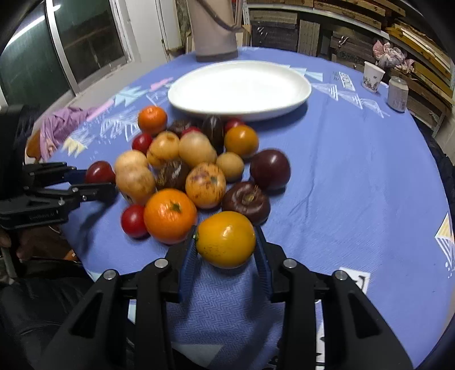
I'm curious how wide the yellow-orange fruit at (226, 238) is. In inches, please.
1.4 inches
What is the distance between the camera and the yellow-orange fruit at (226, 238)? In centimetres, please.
9.2 centimetres
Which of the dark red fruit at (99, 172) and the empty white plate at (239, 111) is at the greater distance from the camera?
the empty white plate
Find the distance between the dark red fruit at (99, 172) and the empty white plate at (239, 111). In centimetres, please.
17.7 centimetres
